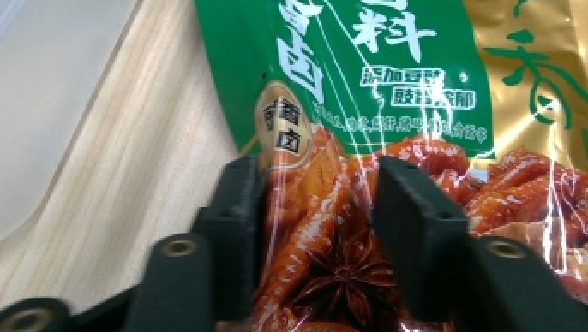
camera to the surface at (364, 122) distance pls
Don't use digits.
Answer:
Ten centimetres.
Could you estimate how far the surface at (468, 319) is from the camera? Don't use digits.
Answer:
Seven centimetres.
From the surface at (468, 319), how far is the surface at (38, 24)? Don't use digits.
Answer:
Sixteen centimetres.
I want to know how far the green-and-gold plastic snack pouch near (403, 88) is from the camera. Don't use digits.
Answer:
Eleven centimetres.
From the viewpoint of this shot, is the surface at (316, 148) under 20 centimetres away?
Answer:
Yes.
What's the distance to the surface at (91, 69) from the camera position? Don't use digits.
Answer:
Thirteen centimetres.
